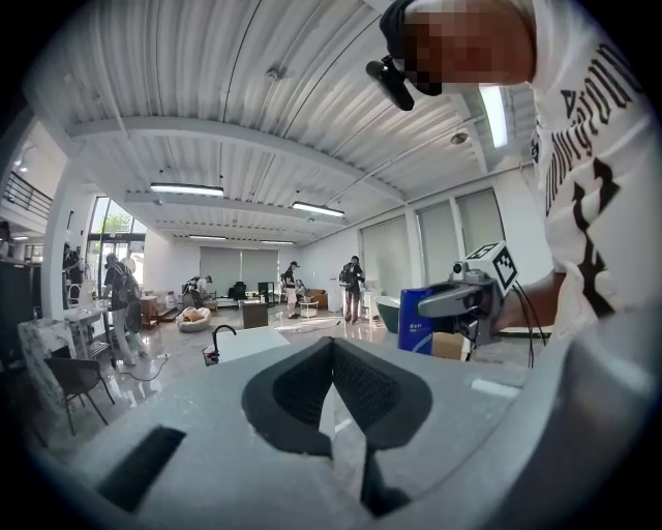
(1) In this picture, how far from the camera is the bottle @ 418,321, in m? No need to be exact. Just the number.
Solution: 0.2
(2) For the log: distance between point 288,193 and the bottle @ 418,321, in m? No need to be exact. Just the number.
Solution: 3.3
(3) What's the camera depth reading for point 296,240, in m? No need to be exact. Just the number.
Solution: 5.6
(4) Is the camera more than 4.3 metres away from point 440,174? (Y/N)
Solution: N
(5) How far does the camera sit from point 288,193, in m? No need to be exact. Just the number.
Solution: 3.0
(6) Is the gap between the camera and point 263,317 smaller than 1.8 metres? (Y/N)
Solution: N
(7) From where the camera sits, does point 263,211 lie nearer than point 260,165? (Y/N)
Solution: N
